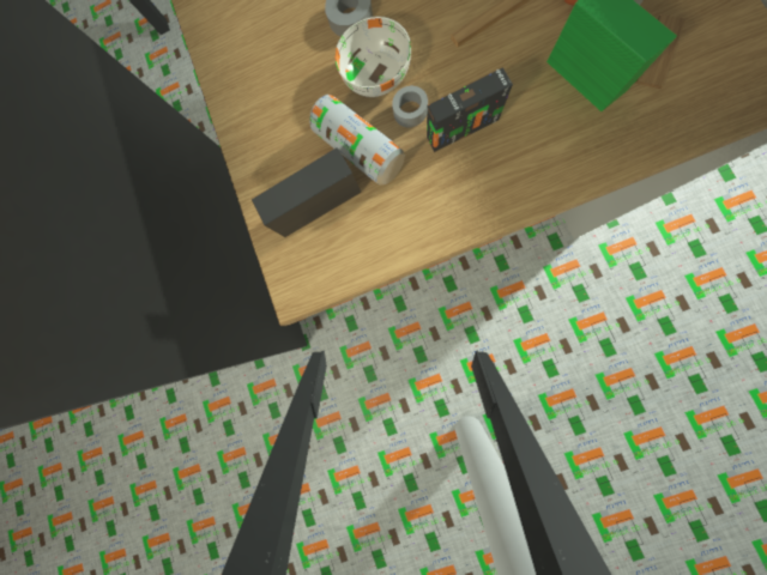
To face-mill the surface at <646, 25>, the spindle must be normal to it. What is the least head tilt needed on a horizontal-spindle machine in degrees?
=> 90 degrees
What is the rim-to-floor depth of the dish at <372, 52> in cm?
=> 3.4 centimeters
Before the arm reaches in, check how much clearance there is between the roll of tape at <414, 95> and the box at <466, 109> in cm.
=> 2.3 centimeters
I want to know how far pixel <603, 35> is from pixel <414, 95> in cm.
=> 21.8 centimeters
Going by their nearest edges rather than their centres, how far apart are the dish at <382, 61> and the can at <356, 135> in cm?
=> 2.6 centimeters
